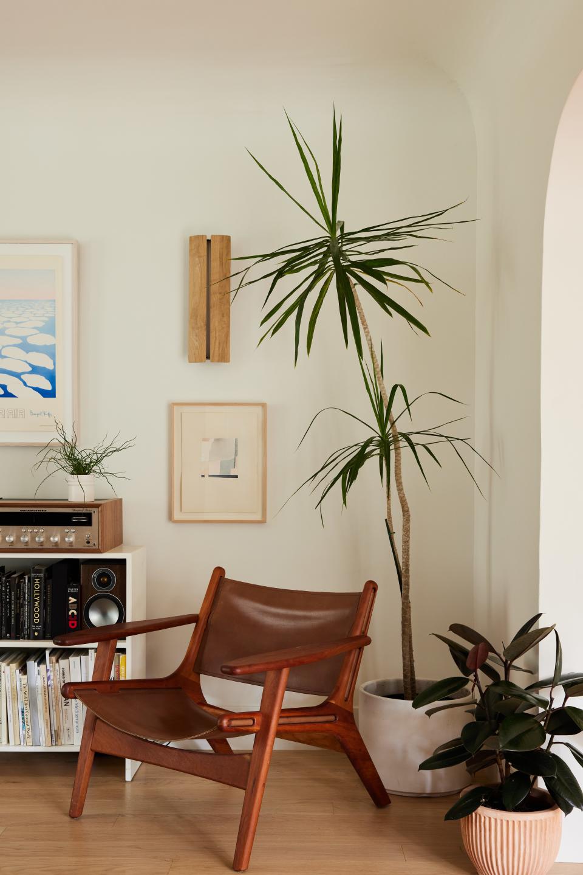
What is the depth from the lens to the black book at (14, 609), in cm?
301.0
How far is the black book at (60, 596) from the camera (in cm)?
302.0
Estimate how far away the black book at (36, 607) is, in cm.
301.2
